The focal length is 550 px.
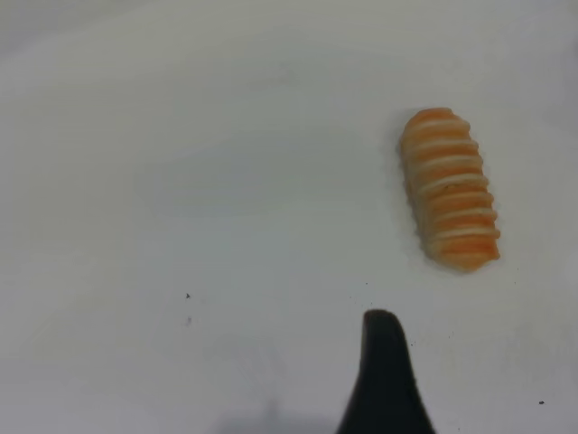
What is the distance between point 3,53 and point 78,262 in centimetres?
24.4

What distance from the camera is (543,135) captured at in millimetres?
517

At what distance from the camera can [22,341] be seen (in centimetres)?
46.1

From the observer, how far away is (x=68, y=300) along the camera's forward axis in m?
0.472

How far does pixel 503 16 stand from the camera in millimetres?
563

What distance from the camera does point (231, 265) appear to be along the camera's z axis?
480mm

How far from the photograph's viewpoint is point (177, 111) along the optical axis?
535 mm

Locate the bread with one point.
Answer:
[449, 201]

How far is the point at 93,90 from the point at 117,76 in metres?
0.027

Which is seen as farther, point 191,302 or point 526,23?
point 526,23

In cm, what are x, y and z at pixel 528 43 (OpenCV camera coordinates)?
(23.1, -17.8, 55.2)

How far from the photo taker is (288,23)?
0.567 metres

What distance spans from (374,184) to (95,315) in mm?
267

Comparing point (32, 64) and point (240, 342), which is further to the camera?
point (32, 64)

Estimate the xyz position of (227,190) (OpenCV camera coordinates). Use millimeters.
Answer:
(-62, -30, 505)

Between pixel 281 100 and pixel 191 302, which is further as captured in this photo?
pixel 281 100

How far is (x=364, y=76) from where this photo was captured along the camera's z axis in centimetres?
54.4

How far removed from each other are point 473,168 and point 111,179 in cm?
32.2
